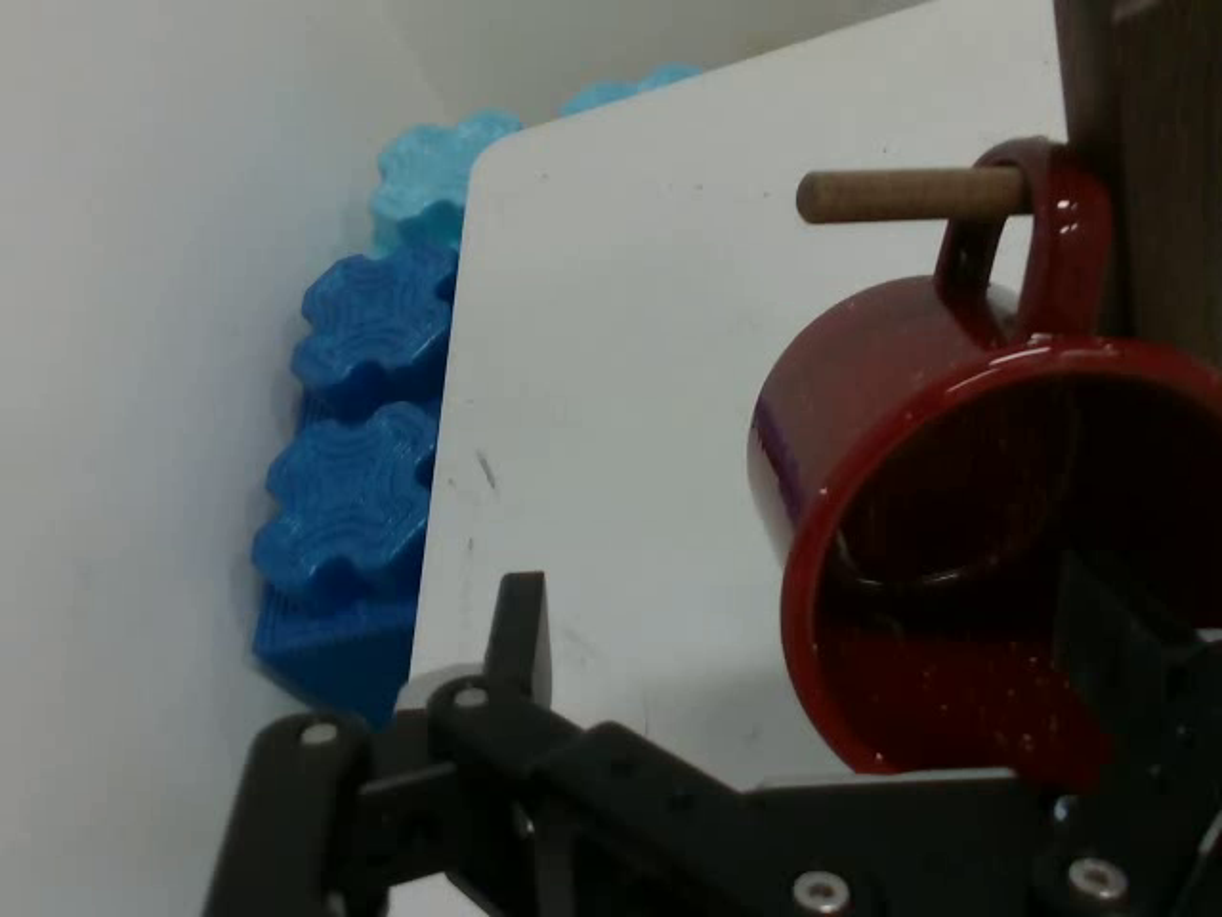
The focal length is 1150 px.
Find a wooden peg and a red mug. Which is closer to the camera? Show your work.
Wooden peg: at (898, 191), depth ≈ 21.6 cm
Red mug: at (955, 537), depth ≈ 29.4 cm
Depths: 21.6 < 29.4
Closer to the camera: wooden peg
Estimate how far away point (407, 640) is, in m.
0.663
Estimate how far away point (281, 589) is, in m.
0.658
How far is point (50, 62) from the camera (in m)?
0.638
